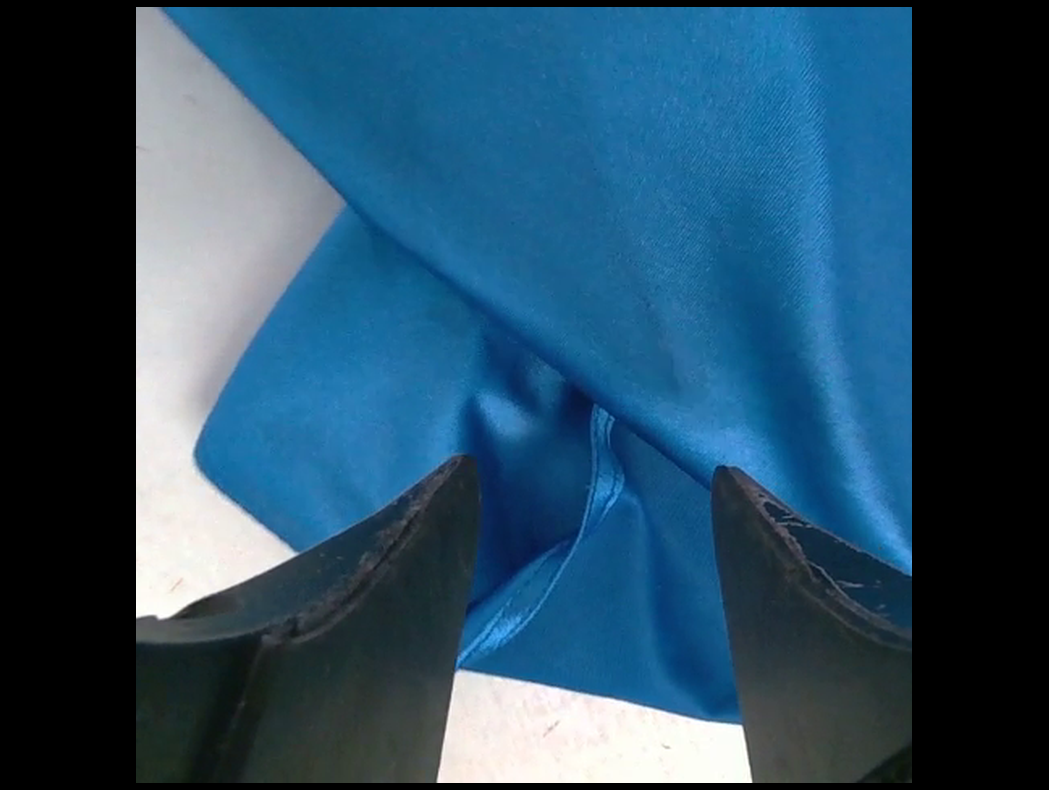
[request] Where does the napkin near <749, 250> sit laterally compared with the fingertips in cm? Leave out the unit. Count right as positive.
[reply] 4.0
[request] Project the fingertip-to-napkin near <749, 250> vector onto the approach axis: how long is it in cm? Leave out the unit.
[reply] 5.7
